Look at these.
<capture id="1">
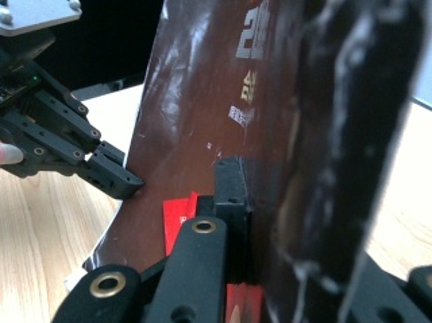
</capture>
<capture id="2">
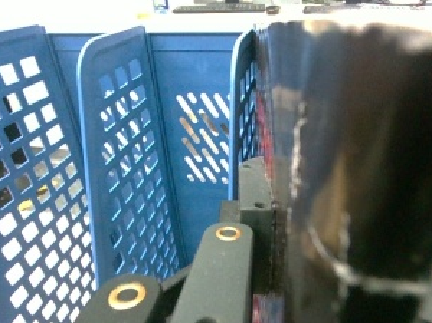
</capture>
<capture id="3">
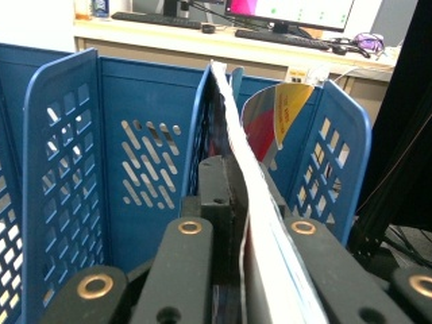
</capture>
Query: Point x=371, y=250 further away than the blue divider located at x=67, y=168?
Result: Yes
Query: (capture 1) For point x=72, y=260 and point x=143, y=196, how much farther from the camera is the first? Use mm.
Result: 33
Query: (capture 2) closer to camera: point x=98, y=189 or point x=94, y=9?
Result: point x=98, y=189
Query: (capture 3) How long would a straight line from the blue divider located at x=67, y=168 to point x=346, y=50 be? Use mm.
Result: 1432
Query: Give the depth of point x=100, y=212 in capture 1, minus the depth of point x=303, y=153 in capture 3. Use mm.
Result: 46
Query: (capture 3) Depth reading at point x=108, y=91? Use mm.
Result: 219
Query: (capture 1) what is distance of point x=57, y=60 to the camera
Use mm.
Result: 1210
